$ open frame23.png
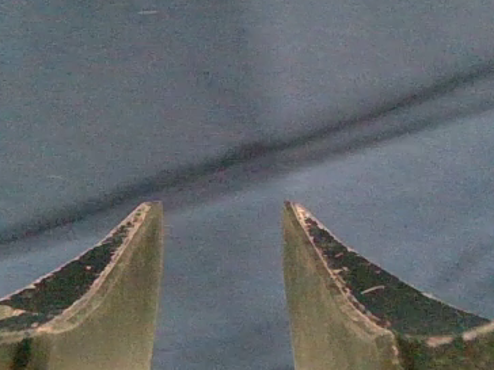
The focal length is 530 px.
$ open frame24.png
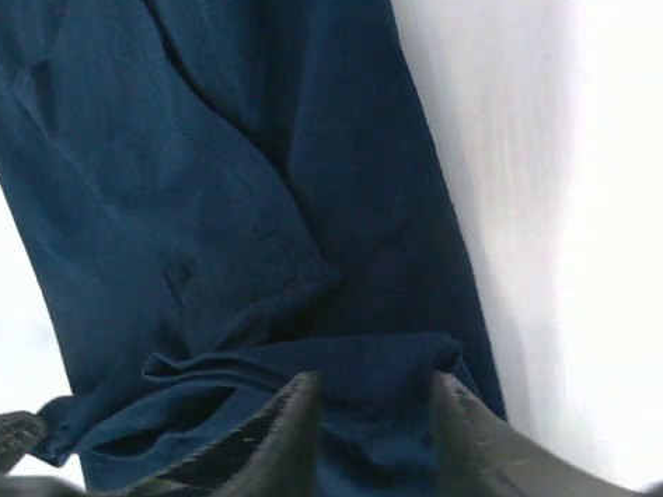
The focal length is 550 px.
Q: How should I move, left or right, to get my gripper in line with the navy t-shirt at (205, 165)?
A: left
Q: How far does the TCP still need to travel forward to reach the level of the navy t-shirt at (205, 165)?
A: 9.6 cm
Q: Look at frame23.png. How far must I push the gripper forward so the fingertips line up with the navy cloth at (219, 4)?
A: 8.6 cm
